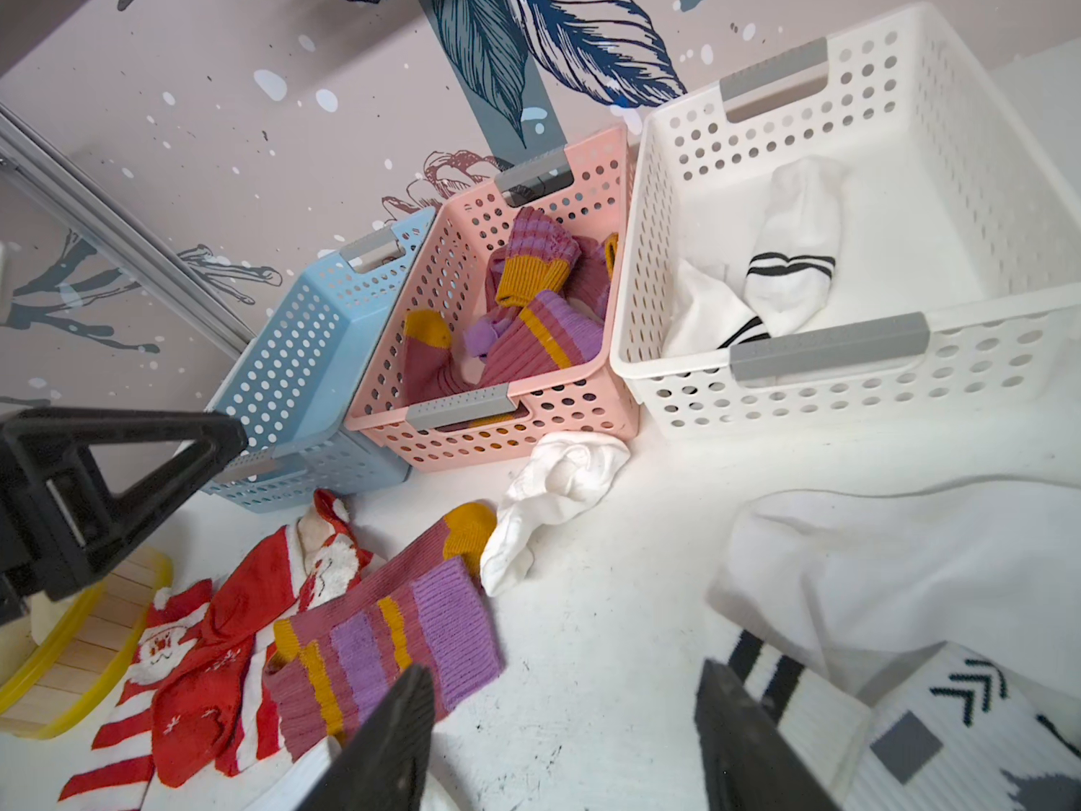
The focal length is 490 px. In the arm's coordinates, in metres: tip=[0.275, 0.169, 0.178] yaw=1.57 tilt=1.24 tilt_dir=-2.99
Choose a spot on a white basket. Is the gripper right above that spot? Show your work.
White basket: at (978, 262)
Where the gripper would land: (722, 802)
Gap right in the image ≈ 0.209 m
Gap up in the image ≈ 0.237 m
Image right, in the arm's axes = (cos(yaw), sin(yaw)) = (cos(1.57), sin(1.57)) = (0.001, 1.000)
Image up, in the arm's axes = (-sin(yaw), cos(yaw)) = (-1.000, 0.001)
Move = gap right × image right + gap up × image up = 0.209 × (0.001, 1.000) + 0.237 × (-1.000, 0.001) = (-0.237, 0.209) m
Goal = tip + move = (0.275, 0.169) + (-0.237, 0.209) = (0.038, 0.378) m
Distance to move = √((-0.237)² + 0.209²) = 0.316 m
Lined up (within 0.02 m)? 0.316 ≥ 0.02, so no
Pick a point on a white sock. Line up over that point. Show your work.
White sock: at (791, 268)
Where the gripper would land: (722, 802)
Gap right in the image ≈ 0.112 m
Gap up in the image ≈ 0.271 m
Image right, in the arm's axes = (cos(yaw), sin(yaw)) = (cos(1.57), sin(1.57)) = (0.001, 1.000)
Image up, in the arm's axes = (-sin(yaw), cos(yaw)) = (-1.000, 0.001)
Move = gap right × image right + gap up × image up = 0.112 × (0.001, 1.000) + 0.271 × (-1.000, 0.001) = (-0.271, 0.112) m
Goal = tip + move = (0.275, 0.169) + (-0.271, 0.112) = (0.004, 0.281) m
Distance to move = √((-0.271)² + 0.112²) = 0.293 m
Lined up before the move (within 0.02 m)? 0.293 ≥ 0.02, so no
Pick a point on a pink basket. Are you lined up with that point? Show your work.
Pink basket: at (580, 398)
Where the gripper would land: (722, 802)
Gap right in the image ≈ -0.036 m
Gap up in the image ≈ 0.184 m
Image right, in the arm's axes = (cos(yaw), sin(yaw)) = (cos(1.57), sin(1.57)) = (0.001, 1.000)
Image up, in the arm's axes = (-sin(yaw), cos(yaw)) = (-1.000, 0.001)
Move = gap right × image right + gap up × image up = -0.036 × (0.001, 1.000) + 0.184 × (-1.000, 0.001) = (-0.184, -0.036) m
Goal = tip + move = (0.275, 0.169) + (-0.184, -0.036) = (0.091, 0.133) m
Distance to move = √((-0.184)² + (-0.036)²) = 0.187 m
Lined up (within 0.02 m)? 0.187 ≥ 0.02, so no
